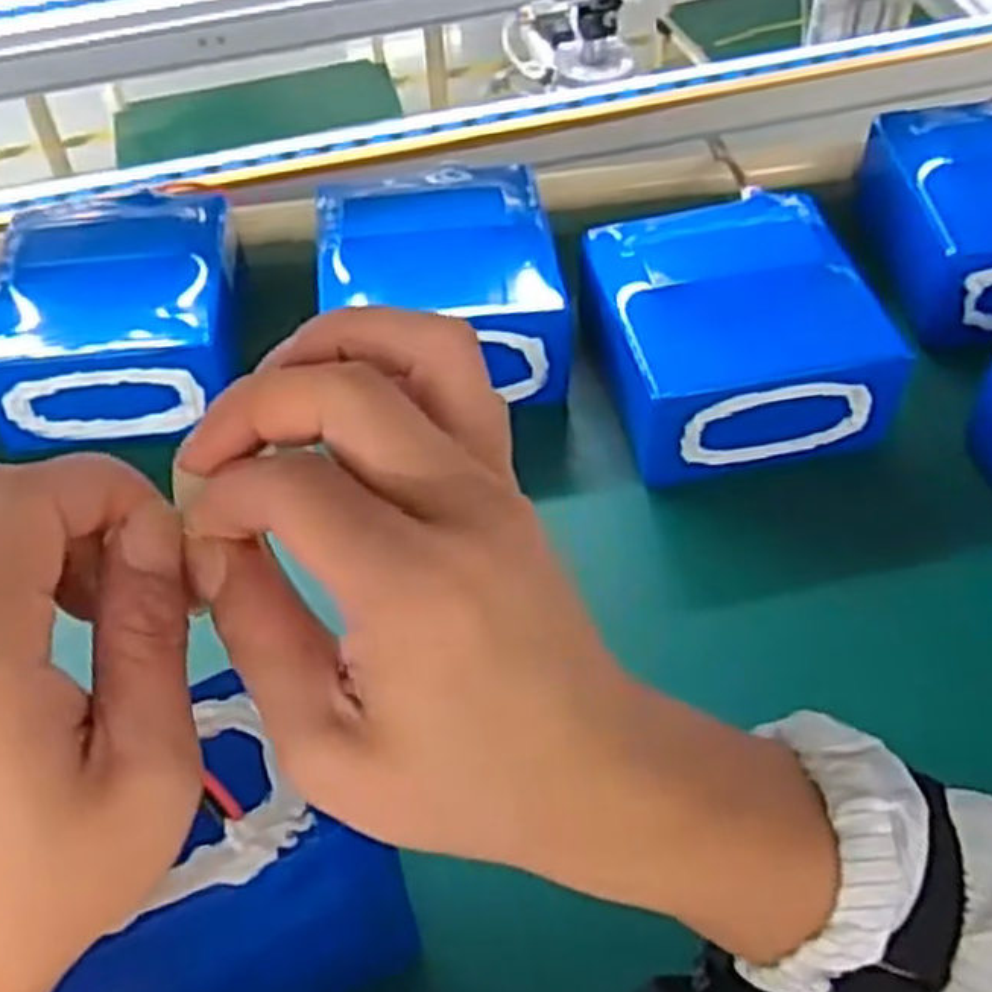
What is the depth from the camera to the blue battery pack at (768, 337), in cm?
63.9
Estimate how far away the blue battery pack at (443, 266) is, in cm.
68.5
